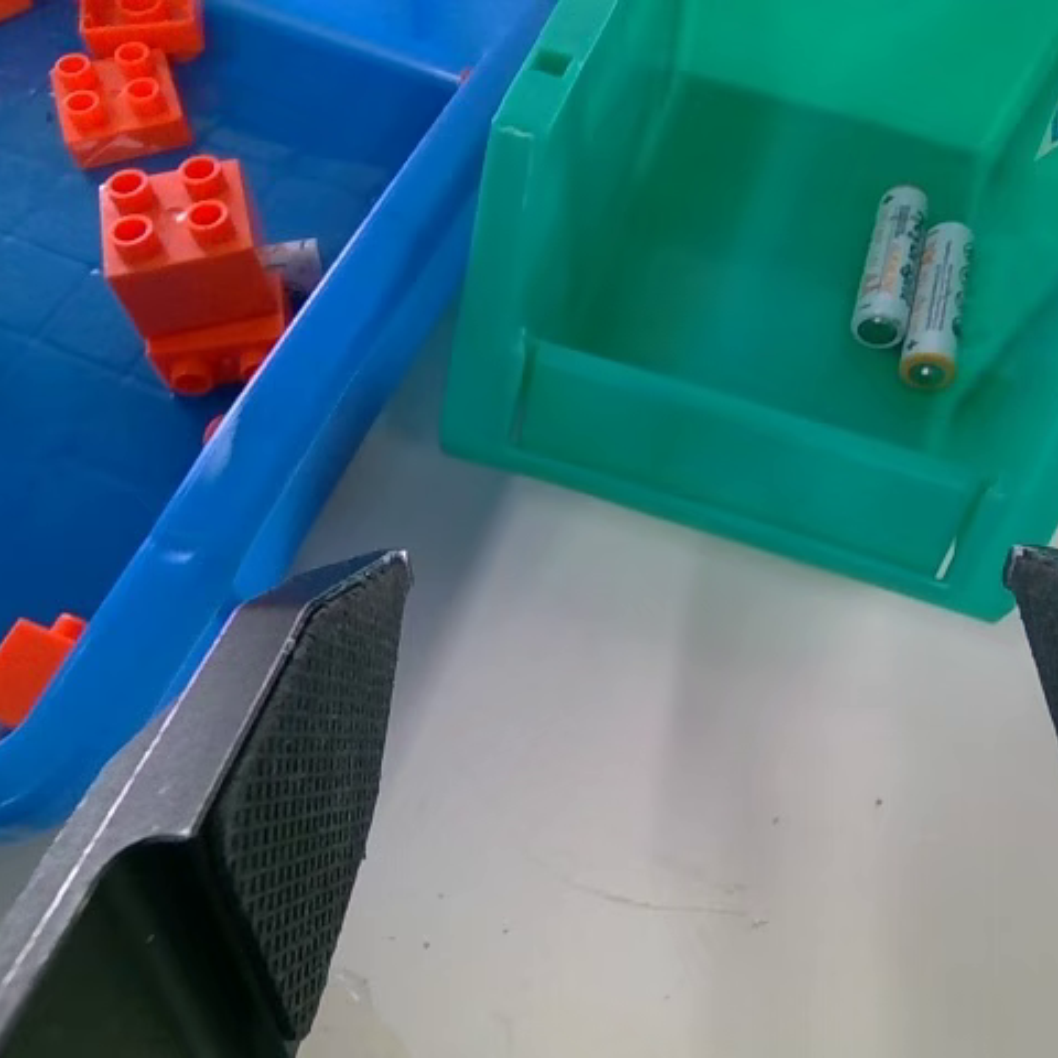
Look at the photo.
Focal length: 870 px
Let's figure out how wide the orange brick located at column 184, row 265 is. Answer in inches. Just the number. 1.3
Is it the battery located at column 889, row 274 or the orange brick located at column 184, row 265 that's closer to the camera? orange brick
